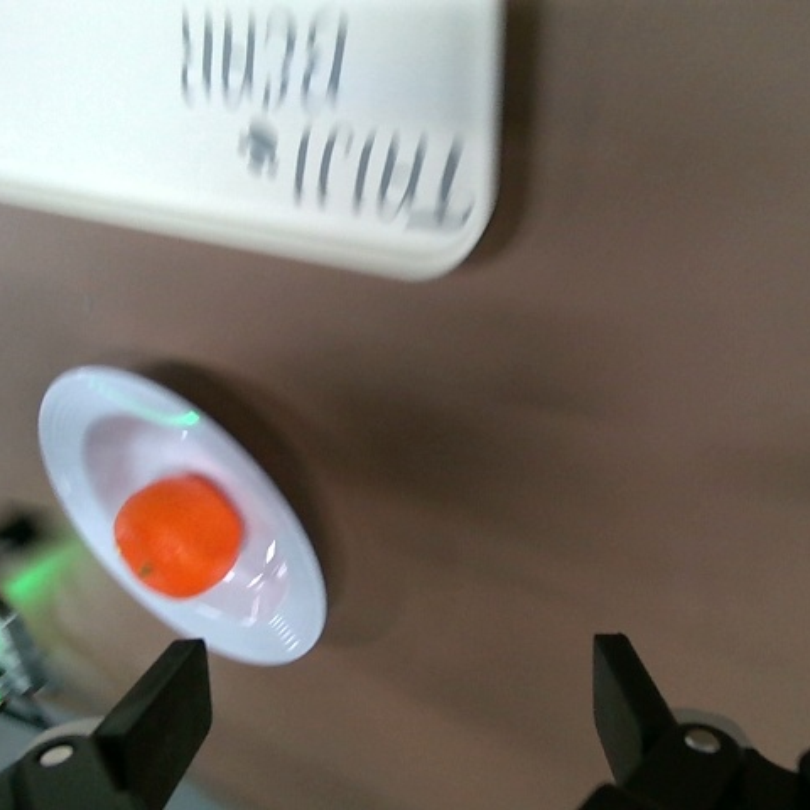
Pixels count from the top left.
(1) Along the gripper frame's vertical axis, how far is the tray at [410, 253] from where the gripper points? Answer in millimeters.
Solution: up 109
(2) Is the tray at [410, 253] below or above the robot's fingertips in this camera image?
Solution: above
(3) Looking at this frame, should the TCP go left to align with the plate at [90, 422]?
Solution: yes
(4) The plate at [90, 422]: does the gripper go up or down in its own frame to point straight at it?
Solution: up
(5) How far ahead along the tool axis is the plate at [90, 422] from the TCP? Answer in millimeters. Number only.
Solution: 229
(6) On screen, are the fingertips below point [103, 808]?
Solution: no
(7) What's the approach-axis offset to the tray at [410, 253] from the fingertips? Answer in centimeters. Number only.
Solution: 10.8
